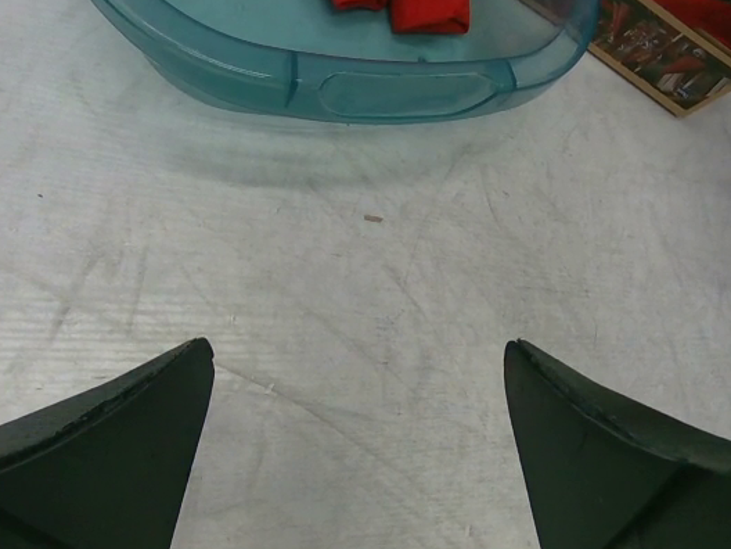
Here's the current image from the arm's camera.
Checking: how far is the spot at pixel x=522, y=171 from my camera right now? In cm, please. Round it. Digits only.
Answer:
34
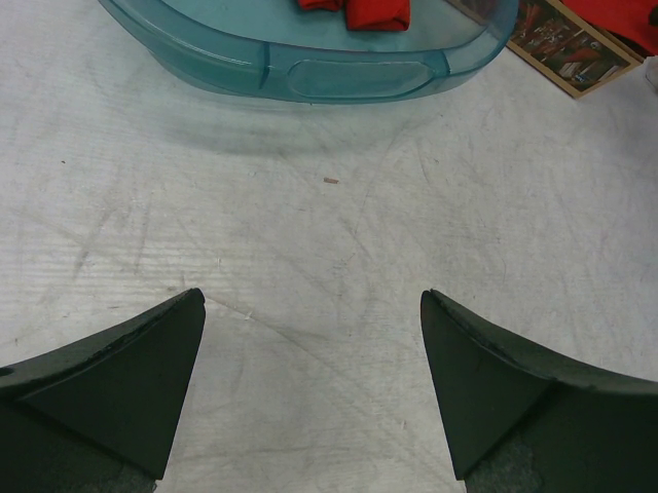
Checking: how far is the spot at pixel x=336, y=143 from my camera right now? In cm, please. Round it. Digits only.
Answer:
28
